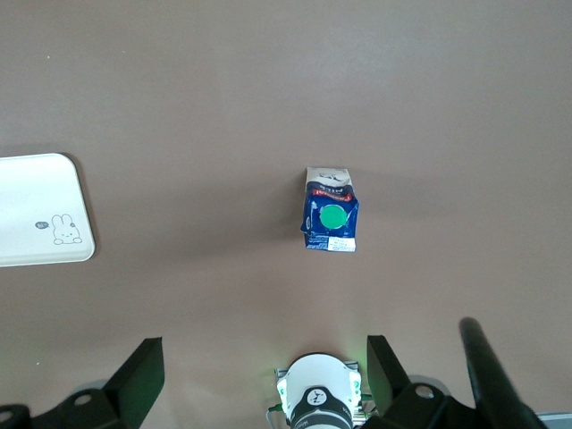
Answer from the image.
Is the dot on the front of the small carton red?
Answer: No, the dot on the front of the carton is green.
How far does the camera sit from the milk at [332, 221]?
Answer: 18.3 inches from the camera.
depth of point [190, 144]
Answer: About 25.2 inches.
How far from the camera would you say the tray at [39, 209] is?
Answer: I'd say 26.7 inches.
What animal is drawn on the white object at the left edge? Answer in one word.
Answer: Rabbit
In this image, which is closer: point [329, 281] or point [325, 201]?
Answer: Looks like point [325, 201].
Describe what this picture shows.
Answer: A small blue and white carton stands on a plain greyish-brown surface, with part of a white object with rounded corners at the left and black and white gripper parts along the bottom.
